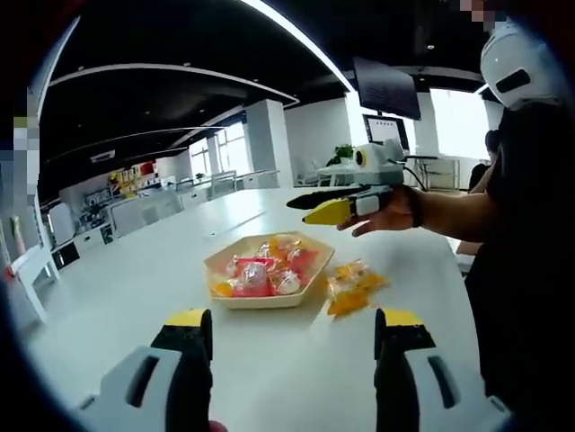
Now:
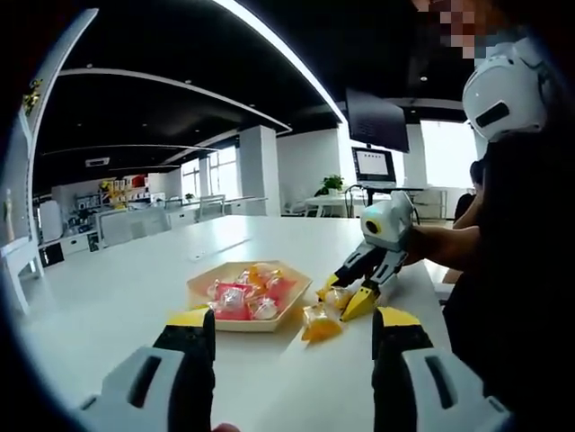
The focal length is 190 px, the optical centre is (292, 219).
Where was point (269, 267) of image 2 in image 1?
[289, 239]
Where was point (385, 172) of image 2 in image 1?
[398, 139]
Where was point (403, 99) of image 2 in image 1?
[412, 67]
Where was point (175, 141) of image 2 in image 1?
[180, 124]
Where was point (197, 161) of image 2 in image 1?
[204, 140]
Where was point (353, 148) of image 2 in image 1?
[364, 116]
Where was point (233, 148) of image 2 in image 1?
[240, 123]
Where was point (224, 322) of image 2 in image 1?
[246, 300]
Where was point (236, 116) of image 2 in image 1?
[241, 92]
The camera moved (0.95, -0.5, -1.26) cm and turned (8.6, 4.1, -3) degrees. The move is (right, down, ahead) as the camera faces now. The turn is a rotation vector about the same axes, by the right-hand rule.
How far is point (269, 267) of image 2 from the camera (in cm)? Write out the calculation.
Same point in image 1: (289, 239)
Lens distortion: small
With the camera's turn undone = (289, 239) rotated by (-8.6, -4.1, 3) degrees = (273, 268)
Parallax in x = 273 − 269 = 4 px, too small to triangulate
Depth by eye ≈ 31.2 cm
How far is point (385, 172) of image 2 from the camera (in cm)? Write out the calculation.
Same point in image 1: (398, 139)
Lens distortion: too large to triangulate
Depth by eye ≈ 108.6 cm
